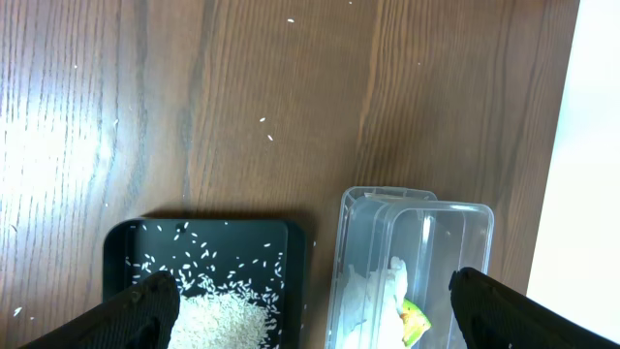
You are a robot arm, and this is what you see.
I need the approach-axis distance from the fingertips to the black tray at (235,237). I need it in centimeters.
21.1
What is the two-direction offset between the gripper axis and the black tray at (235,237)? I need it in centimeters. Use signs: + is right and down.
(-8.4, 14.3)
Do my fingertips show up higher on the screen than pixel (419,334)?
yes
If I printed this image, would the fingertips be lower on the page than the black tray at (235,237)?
yes
